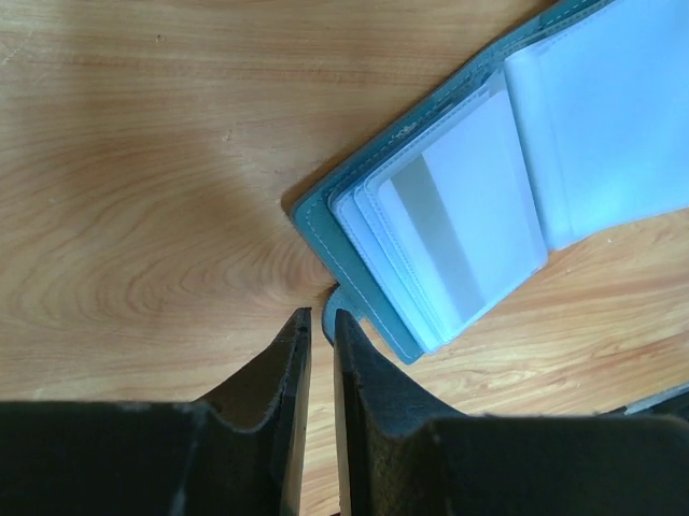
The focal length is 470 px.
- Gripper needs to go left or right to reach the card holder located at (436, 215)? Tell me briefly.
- From what I can see, right.
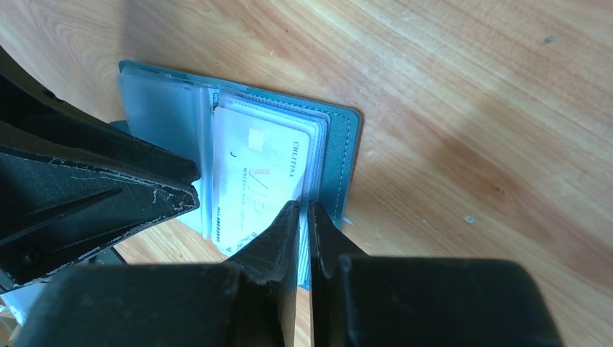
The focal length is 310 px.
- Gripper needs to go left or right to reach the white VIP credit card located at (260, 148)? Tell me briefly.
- From what I can see, left.
